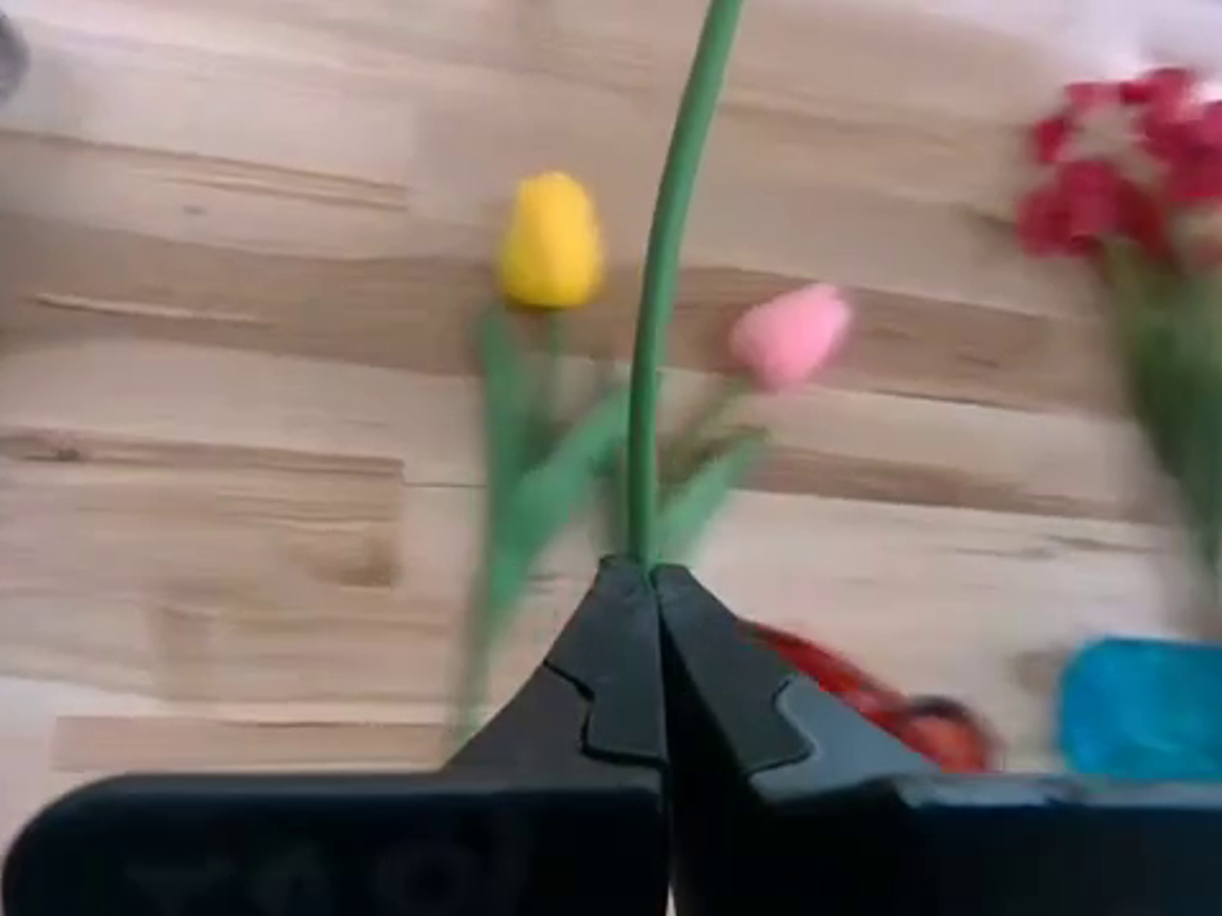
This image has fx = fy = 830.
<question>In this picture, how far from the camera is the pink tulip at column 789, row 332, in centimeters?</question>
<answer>~29.6 cm</answer>
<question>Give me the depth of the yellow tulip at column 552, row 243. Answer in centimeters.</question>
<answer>~27.5 cm</answer>
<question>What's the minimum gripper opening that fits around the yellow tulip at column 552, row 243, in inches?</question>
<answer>~1.4 in</answer>
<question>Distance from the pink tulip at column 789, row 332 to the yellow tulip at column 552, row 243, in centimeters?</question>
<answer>~9.1 cm</answer>
